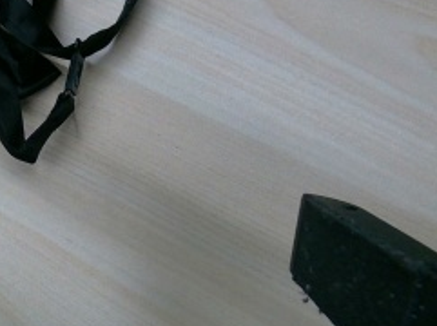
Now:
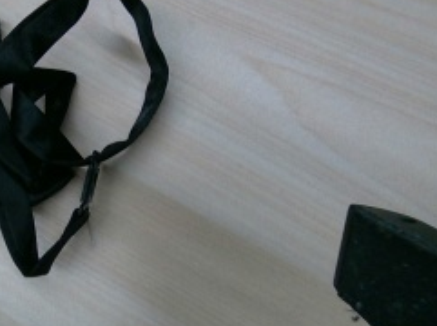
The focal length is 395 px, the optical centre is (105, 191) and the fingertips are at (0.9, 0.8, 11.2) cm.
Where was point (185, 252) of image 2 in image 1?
[168, 139]
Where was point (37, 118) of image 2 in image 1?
[24, 7]
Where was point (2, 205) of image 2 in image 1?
out of view
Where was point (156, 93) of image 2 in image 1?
out of view
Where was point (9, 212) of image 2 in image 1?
out of view
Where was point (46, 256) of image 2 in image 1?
[33, 137]
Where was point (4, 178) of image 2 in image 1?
out of view
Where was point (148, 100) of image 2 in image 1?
out of view
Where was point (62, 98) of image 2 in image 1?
[48, 0]
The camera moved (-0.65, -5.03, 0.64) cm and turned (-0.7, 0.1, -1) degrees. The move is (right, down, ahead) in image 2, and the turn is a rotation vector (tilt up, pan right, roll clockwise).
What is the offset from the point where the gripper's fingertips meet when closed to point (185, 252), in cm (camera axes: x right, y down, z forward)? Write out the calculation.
Same point in image 1: (168, 139)
Lens distortion: small
Without the rotation = (168, 139) rotated by (0.7, -0.1, 1) degrees = (168, 135)
Shift in y = 135 − 252 = -117 px
Pixels from centre = 135 − 191 = -56 px
Depth = (focal length × move down − pixels from centre × move ahead) / shift = (395 × (-5.03) − (-56) × 0.64) / (-117) = (-1986.85 − (-35.84)) / (-117) = -1951.01 / (-117) = 16.7 cm
Right of the camera = (x − centre x) × depth / focal length = (185 − 105) × 16.7 / 395 = 3.4 cm
Down from the camera = (y − centre y) × depth / focal length = (252 − 191) × 16.7 / 395 = 2.6 cm
From the fingertips = (right, down, depth) − fingertips = (3.4, 2.6, 16.7) − (0.9, 0.8, 11.2) = (2.5, 1.8, 5.5) cm
Would the fingertips close on that exact spot? no
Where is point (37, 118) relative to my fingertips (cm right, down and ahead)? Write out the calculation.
Same point in image 1: (24, 7)
Lens distortion: small
Without the rotation = (24, 7) rotated by (0.7, -0.1, 1) degrees = (26, 0)
Shift in y = 0 − 118 = -118 px
Pixels from centre = 0 − 191 = -191 px
Depth = (focal length × move down − pixels from centre × move ahead) / shift = (395 × (-5.03) − (-191) × 0.64) / (-118) = (-1986.85 − (-122.24)) / (-118) = -1864.61 / (-118) = 15.8 cm
Right of the camera = (x − centre x) × depth / focal length = (37 − 105) × 15.8 / 395 = -2.7 cm
Down from the camera = (y − centre y) × depth / focal length = (118 − 191) × 15.8 / 395 = -2.9 cm
From the fingertips = (right, down, depth) − fingertips = (-2.7, -2.9, 15.8) − (0.9, 0.8, 11.2) = (-3.6, -3.7, 4.6) cm
Would the fingertips close on that exact spot? no
